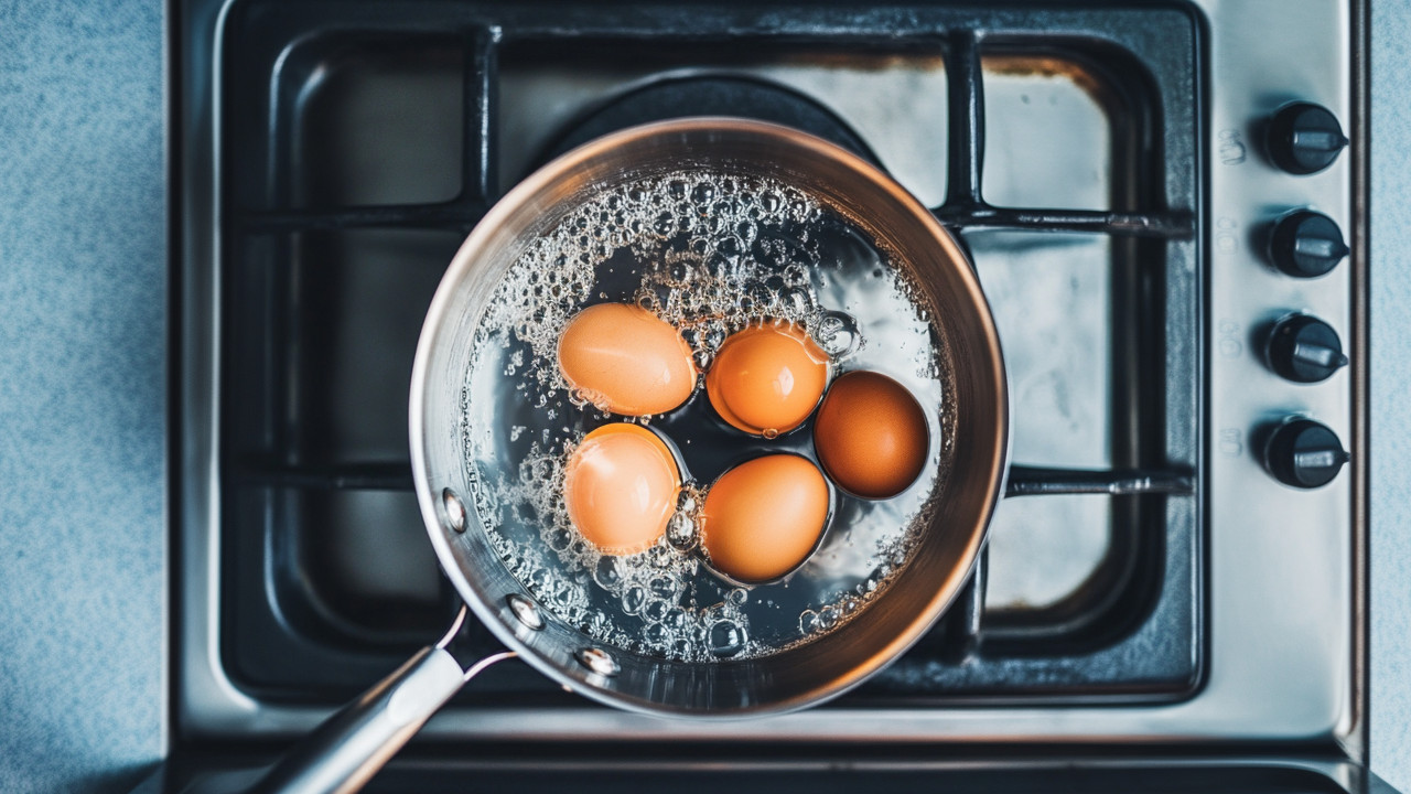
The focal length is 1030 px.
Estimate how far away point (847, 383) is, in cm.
44.4
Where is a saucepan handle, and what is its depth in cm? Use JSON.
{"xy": [372, 727], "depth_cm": 35.0}
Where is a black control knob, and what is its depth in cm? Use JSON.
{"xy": [1304, 453], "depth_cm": 43.1}
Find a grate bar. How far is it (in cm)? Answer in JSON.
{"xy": [1073, 221], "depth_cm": 43.0}
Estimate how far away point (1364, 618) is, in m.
0.460
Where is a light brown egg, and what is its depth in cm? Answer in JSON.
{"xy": [626, 361], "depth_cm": 42.6}
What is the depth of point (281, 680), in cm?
46.0
